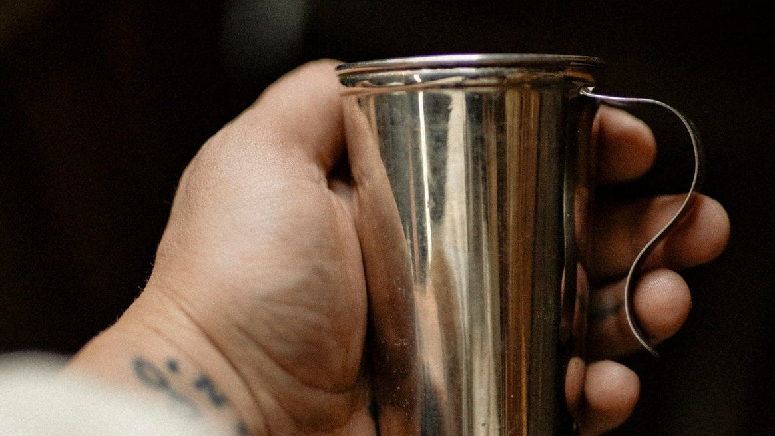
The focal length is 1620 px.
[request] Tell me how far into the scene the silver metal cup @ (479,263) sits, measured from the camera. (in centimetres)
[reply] 42.7cm.
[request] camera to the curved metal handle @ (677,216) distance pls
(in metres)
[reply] 0.444m.
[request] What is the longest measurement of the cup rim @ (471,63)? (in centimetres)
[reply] 6.8cm.
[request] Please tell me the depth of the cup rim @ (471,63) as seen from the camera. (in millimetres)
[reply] 409mm.
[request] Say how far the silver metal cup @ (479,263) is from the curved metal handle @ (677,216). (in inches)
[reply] 2.3in.
